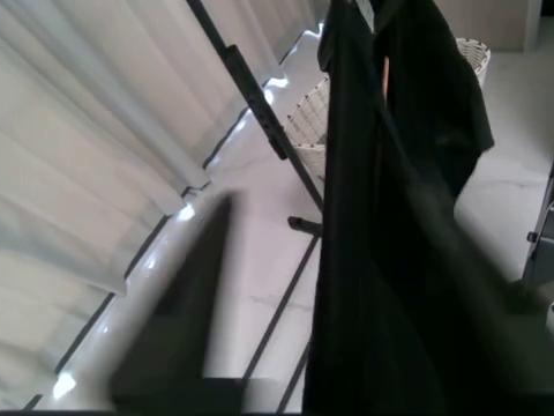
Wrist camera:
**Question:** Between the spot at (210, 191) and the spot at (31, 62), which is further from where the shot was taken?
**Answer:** spot at (210, 191)

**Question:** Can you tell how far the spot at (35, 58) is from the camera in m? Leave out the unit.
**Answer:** 1.12

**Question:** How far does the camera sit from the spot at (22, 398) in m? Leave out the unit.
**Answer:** 1.34

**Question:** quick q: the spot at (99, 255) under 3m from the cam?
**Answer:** Yes.

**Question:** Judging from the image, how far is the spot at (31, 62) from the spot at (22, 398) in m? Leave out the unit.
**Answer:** 1.12

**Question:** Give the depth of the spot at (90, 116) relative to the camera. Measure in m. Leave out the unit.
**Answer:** 1.28

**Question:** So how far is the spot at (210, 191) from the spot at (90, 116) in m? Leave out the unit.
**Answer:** 0.56

